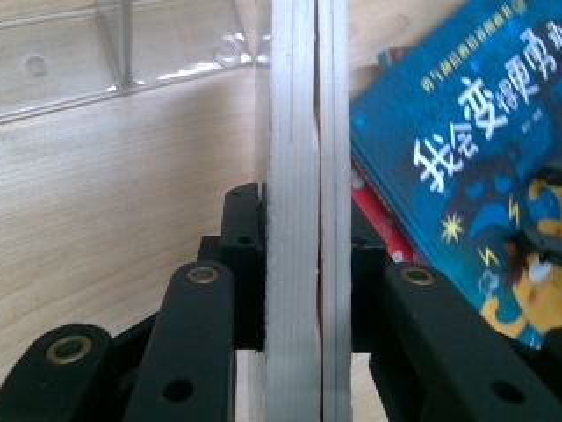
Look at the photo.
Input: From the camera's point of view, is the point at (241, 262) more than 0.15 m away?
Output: No.
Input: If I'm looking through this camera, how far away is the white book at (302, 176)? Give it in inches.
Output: It's 3 in away.
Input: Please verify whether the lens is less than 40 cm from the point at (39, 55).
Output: Yes.
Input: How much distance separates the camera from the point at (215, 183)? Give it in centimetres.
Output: Estimated at 22 cm.
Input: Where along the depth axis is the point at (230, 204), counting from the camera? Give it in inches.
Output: 4 in, roughly.
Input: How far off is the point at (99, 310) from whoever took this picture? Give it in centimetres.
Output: Maybe 19 cm.
